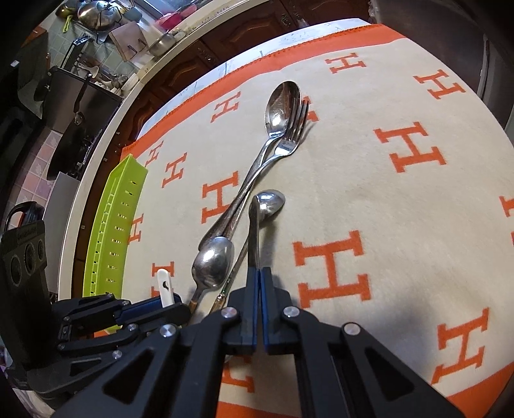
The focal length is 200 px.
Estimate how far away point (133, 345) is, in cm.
8.7
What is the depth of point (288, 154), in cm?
15.8
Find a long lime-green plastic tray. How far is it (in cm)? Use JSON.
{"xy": [106, 256], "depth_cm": 22.4}
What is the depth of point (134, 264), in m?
0.23
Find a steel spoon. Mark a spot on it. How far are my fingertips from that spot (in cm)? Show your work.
Where the fingertips would meet: at (259, 275), depth ≈ 12.9 cm
Steel spoon: at (213, 261), depth ≈ 14.4 cm
Forward = object depth − fingertip depth = 14.4 − 12.9 = 1.5 cm
Right of the fingertips ≈ -3.5 cm
Down from the fingertips ≈ -0.6 cm
Total distance = √(forward² + right² + down²) = √(1.5² + (-3.5)² + (-0.6)²) = 3.9 cm
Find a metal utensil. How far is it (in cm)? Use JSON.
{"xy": [272, 201], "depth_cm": 14.7}
